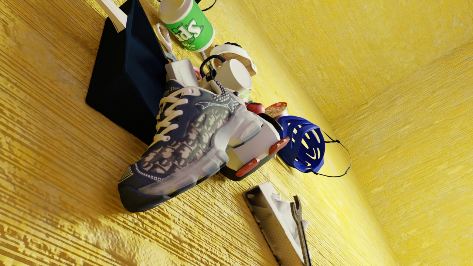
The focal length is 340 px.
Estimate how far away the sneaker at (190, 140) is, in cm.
44.9
